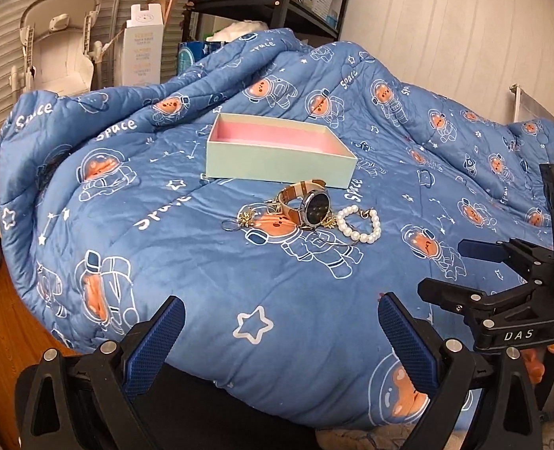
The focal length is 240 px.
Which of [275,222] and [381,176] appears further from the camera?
[381,176]

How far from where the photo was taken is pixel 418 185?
0.41 meters

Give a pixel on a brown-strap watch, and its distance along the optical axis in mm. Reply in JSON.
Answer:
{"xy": [306, 204], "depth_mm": 241}

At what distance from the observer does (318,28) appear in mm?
938

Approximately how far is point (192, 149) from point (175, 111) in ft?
0.40

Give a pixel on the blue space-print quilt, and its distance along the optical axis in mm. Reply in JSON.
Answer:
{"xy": [203, 269], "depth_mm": 180}

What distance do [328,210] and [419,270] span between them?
12.4 cm

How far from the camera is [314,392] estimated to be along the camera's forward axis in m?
0.13

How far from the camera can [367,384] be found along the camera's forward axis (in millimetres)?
131

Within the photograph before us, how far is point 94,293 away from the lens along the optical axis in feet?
0.57

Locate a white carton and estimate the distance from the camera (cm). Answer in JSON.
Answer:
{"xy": [144, 51], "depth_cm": 47.1}

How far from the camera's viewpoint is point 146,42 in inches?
17.92

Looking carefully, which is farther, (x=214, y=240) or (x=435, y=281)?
(x=214, y=240)

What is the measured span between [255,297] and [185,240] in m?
0.08

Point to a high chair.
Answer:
(61, 40)

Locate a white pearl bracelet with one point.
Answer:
(359,223)

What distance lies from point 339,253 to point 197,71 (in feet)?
1.80

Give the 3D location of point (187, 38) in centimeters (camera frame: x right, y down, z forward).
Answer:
(-41.9, -85.9, 81.6)

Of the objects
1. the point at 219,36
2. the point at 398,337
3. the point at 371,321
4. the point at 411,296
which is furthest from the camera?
the point at 219,36

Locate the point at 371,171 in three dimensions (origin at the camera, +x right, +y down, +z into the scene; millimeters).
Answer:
(171, -97, 409)

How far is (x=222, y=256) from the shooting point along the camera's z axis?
0.20 m

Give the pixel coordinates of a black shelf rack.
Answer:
(275, 3)

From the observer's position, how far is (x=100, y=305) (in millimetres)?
172
